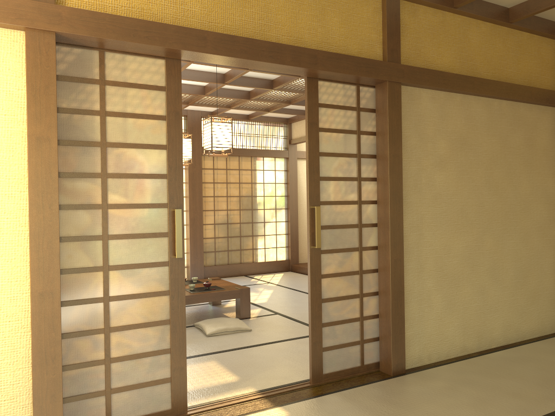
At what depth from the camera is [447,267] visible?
401cm

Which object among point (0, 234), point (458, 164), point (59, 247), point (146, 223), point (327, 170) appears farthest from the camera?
point (458, 164)

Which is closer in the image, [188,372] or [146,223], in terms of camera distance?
[146,223]

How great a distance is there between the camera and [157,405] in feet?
9.66

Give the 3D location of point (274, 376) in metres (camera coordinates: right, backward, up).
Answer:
(-0.02, -3.65, -1.28)

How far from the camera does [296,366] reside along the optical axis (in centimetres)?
385

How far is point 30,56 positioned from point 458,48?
3.28 m

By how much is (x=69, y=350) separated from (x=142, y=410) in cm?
59

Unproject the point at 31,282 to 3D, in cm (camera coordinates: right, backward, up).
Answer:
(-125, -245, -38)

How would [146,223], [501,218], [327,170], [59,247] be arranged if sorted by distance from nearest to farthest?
[59,247] → [146,223] → [327,170] → [501,218]

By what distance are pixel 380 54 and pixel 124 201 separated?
2180 millimetres

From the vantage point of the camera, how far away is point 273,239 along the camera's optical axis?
9.31 meters

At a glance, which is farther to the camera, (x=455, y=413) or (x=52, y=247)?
(x=455, y=413)

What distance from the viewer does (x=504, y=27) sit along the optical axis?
4.38 metres

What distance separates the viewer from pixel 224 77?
20.6ft

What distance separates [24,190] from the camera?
248cm

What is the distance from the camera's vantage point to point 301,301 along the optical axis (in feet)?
21.2

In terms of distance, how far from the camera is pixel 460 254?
4.08m

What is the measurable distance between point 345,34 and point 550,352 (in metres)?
3.15

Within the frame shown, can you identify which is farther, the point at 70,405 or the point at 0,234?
the point at 70,405

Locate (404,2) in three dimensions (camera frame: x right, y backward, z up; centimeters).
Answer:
(100, -378, 162)

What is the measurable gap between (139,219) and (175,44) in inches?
41.3

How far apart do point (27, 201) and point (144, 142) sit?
0.74 meters
